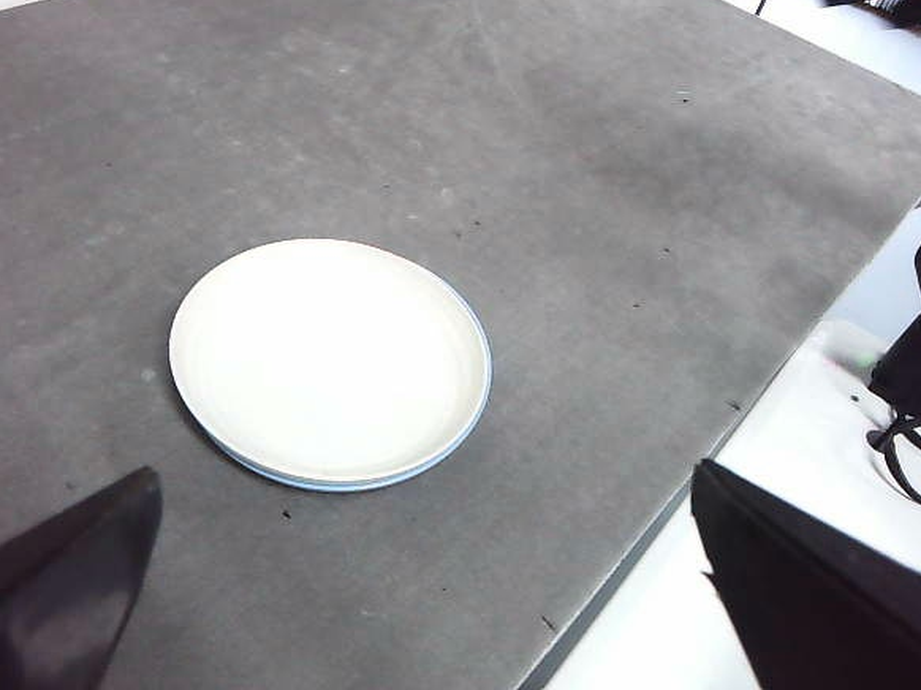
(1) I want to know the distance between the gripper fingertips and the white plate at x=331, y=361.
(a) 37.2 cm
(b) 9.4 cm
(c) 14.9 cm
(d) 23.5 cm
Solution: a
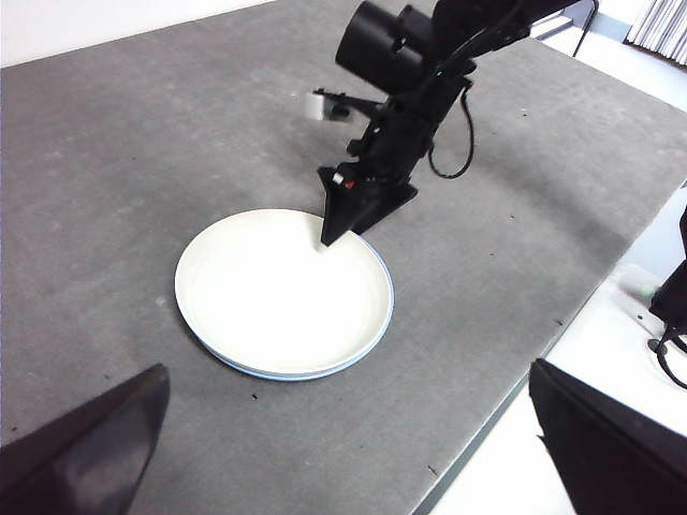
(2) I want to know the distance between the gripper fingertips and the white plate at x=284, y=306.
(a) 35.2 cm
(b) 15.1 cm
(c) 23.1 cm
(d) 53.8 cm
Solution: a
